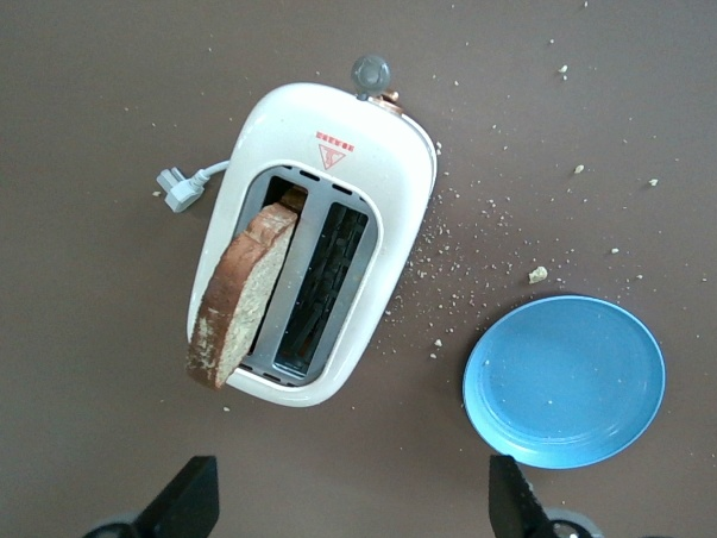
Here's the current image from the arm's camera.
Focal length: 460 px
Which object has the larger distance to the gripper's fingertips, the toaster or the bread slice?
Answer:
The toaster
With the gripper held still, toward which side of the image should the blue plate at (564, 386) be moved to come in line with it?
Answer:
Left
Depth relative to the camera, the blue plate at (564, 386) vs the toaster: closer or farther?
Answer:
Farther
To be placed on the toaster, does the blue plate at (564, 386) have to go down or up in the frame?
Answer:
Up
